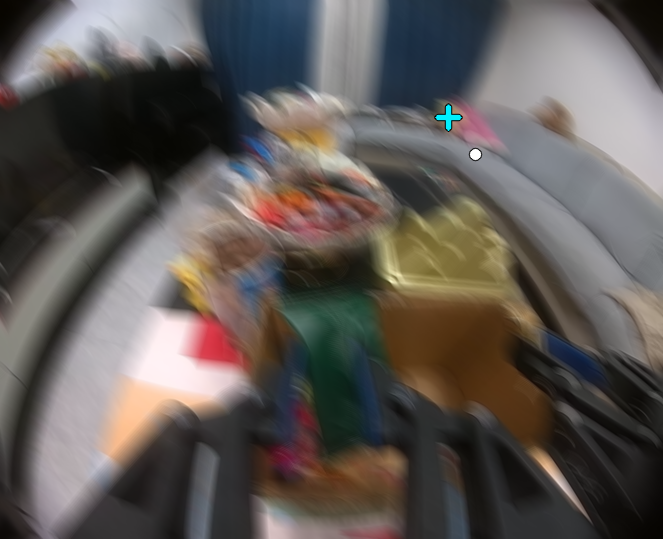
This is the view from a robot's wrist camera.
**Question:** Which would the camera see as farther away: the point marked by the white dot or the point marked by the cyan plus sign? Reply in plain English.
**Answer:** Looks like the point marked by the cyan plus sign.

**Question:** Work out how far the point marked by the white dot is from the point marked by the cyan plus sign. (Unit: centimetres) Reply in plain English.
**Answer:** Just about 76.2 cm.

